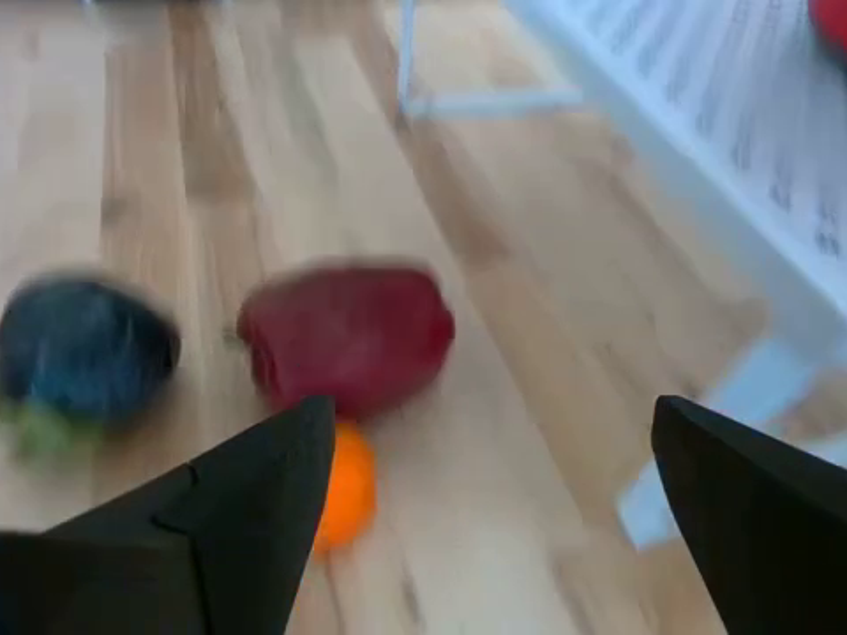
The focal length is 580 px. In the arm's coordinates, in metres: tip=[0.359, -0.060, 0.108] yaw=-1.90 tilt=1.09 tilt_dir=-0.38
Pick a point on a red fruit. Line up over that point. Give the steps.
Red fruit: pixel (344, 327)
Spot straight below the gripper: (438, 606)
Gap right in the picture ≈ -0.039 m
Gap up in the picture ≈ 0.078 m
Picture right, in the arm's axes = (cos(yaw), sin(yaw)) = (cos(-1.90), sin(-1.90)) = (-0.323, -0.946)
Picture up, in the arm's axes = (-sin(yaw), cos(yaw)) = (0.946, -0.323)
Move = gap right · picture right + gap up · picture up = -0.039 · (-0.323, -0.946) + 0.078 · (0.946, -0.323) = (0.086, 0.012) m
Target = tip + move = (0.359, -0.060) + (0.086, 0.012) = (0.445, -0.048) m
Distance to move = √(0.086² + 0.012²) = 0.087 m
Lined up already (within 0.02 m)? 0.087 ≥ 0.02, so no
